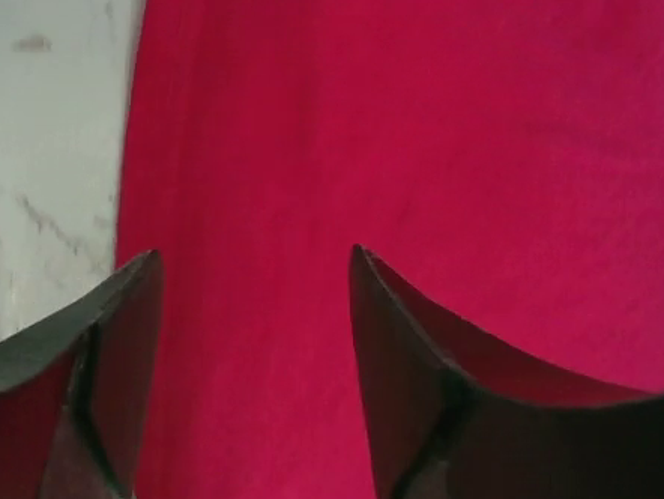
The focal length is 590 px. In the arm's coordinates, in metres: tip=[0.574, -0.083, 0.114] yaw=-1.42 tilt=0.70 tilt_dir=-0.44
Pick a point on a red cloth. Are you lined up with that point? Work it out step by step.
Red cloth: pixel (416, 51)
Spot straight below the gripper: (160, 173)
Error right in the picture ~ 0.113 m
Error up in the picture ~ 0.040 m
Picture right, in the arm's axes = (cos(yaw), sin(yaw)) = (cos(-1.42), sin(-1.42)) = (0.150, -0.989)
Picture up, in the arm's axes = (-sin(yaw), cos(yaw)) = (0.989, 0.150)
Move = error right * picture right + error up * picture up = 0.113 * (0.150, -0.989) + 0.040 * (0.989, 0.150) = (0.057, -0.106) m
Goal = tip + move = (0.574, -0.083) + (0.057, -0.106) = (0.631, -0.189) m
Distance to move = sqrt(0.057**2 + (-0.106)**2) = 0.120 m
Lined up (within 0.02 m)? 0.120 >= 0.02, so no
